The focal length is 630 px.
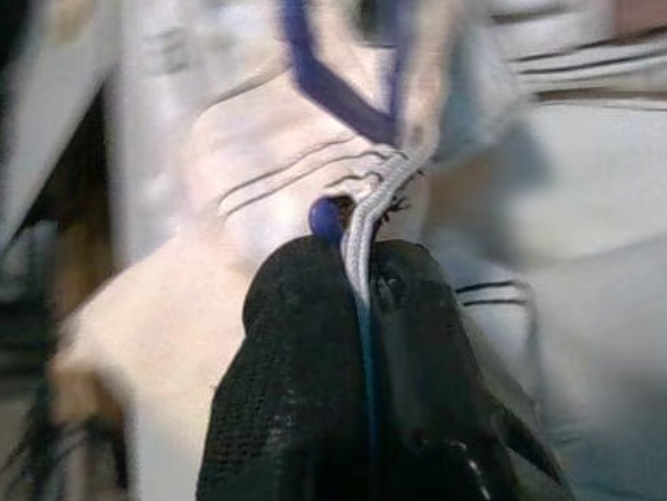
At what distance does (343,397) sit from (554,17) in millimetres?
156

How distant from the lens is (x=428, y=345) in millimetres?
69

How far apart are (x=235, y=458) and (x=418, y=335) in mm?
23

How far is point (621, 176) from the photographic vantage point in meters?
0.158

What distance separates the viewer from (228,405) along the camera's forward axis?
66 mm

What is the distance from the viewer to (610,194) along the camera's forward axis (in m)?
0.156

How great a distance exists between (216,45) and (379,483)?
0.651ft

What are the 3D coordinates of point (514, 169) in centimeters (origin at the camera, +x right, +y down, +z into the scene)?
(4.8, -2.1, 17.0)

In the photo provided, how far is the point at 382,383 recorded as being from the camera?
0.220 ft

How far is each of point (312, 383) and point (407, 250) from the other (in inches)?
1.14

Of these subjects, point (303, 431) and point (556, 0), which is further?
point (556, 0)

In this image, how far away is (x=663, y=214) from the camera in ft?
0.480

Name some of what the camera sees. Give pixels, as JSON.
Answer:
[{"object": "white shirt", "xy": [261, 154]}, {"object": "hanger", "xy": [289, 14]}]

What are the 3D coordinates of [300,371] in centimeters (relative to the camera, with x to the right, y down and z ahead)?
(-0.3, 1.2, 6.4)

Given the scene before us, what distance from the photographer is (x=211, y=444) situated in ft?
0.209

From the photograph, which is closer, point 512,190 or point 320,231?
point 320,231

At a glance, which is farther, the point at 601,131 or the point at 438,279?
the point at 601,131

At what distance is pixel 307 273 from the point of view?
79 mm
